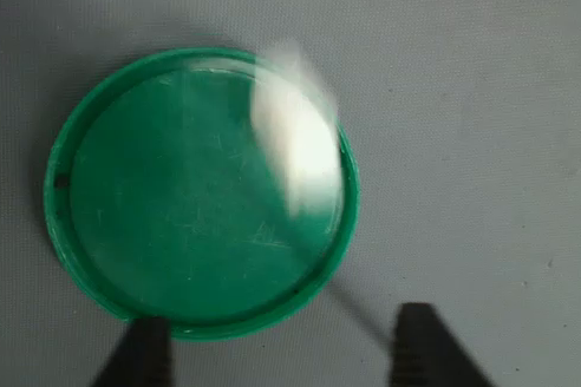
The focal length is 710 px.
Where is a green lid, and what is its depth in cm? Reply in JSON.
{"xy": [171, 225], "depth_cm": 20.5}
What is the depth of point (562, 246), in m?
0.224
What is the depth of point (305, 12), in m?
0.194
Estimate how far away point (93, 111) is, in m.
0.192
